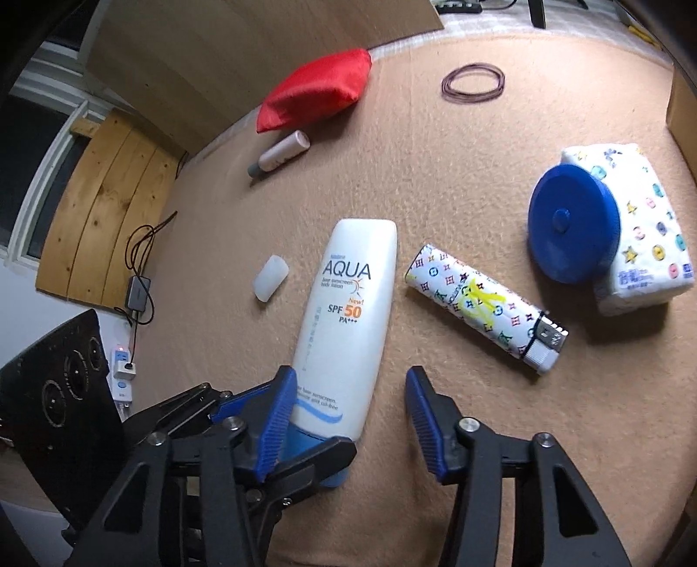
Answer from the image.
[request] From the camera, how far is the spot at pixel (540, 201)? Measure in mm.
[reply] 90 mm
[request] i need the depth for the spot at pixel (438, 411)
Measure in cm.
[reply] 8.5 cm
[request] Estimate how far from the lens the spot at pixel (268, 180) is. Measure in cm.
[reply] 23.9 cm
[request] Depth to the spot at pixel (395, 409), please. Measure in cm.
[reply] 12.8 cm
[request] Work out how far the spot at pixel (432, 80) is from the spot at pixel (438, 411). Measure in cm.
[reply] 23.6 cm
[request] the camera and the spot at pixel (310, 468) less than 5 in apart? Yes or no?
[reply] yes
